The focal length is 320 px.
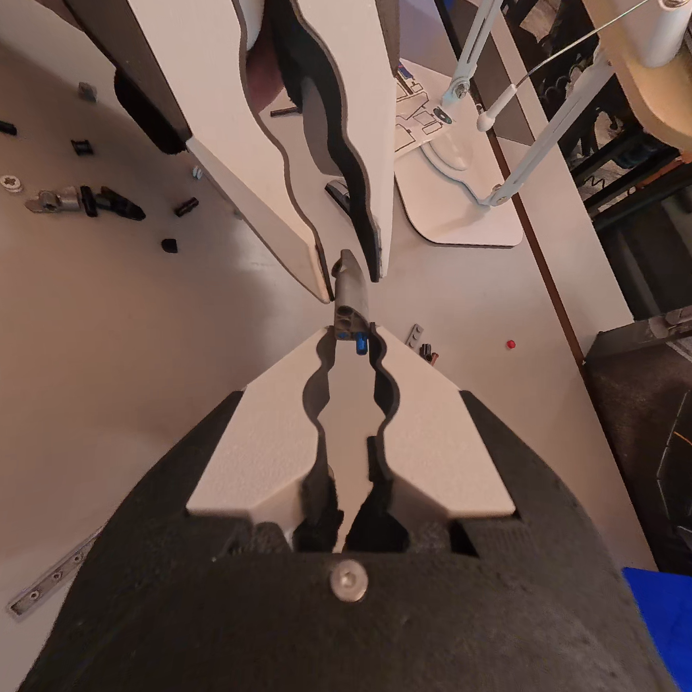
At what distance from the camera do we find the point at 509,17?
1.917m

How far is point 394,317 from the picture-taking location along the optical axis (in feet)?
0.842

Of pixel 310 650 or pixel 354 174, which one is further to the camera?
pixel 354 174

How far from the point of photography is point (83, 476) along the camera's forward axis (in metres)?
0.147

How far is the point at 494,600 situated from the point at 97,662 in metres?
0.054

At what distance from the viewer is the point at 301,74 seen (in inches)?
4.71

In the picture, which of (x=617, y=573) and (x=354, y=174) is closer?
(x=617, y=573)

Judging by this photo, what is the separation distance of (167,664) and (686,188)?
1348mm

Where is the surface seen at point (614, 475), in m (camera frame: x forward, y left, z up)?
(0.316, -0.277, -0.134)

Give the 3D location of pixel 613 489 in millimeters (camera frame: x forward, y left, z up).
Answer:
(309, -271, -146)

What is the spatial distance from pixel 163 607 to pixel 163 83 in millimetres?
119

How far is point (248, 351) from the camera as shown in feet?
0.649

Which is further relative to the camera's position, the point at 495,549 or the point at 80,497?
the point at 80,497

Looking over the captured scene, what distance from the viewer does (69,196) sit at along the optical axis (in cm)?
17.7

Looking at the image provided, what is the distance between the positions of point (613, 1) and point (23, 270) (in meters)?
0.341

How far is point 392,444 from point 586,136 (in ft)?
8.191

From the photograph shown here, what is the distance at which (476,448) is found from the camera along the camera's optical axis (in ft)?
0.245

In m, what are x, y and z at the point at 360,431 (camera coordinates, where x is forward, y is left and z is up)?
(0.213, -0.011, -0.058)

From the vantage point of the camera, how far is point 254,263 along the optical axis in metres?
0.218

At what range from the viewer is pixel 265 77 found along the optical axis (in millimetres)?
141

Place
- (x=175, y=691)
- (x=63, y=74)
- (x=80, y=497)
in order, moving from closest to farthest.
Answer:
(x=175, y=691), (x=80, y=497), (x=63, y=74)

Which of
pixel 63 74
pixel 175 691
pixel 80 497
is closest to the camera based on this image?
pixel 175 691

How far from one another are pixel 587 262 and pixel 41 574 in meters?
0.580
